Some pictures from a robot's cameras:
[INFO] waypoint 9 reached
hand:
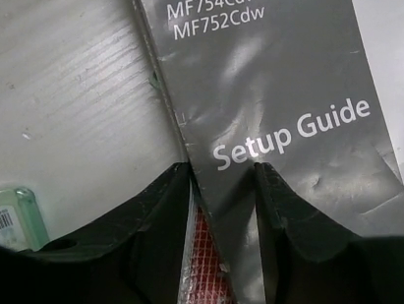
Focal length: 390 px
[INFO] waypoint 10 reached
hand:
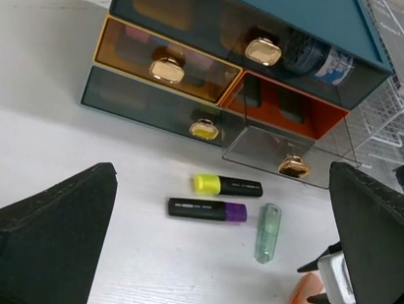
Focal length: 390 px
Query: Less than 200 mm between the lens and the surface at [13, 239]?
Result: Yes.
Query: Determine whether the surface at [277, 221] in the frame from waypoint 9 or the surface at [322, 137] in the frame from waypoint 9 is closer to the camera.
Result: The surface at [277, 221] in the frame from waypoint 9 is nearer.
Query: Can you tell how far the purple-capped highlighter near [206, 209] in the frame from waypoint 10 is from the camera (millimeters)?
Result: The purple-capped highlighter near [206, 209] in the frame from waypoint 10 sits about 487 mm away.
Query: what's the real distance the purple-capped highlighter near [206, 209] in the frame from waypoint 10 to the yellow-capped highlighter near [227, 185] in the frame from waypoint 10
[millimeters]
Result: About 54 mm, straight-line.
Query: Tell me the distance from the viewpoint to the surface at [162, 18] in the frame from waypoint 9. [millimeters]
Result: 144 mm or so.
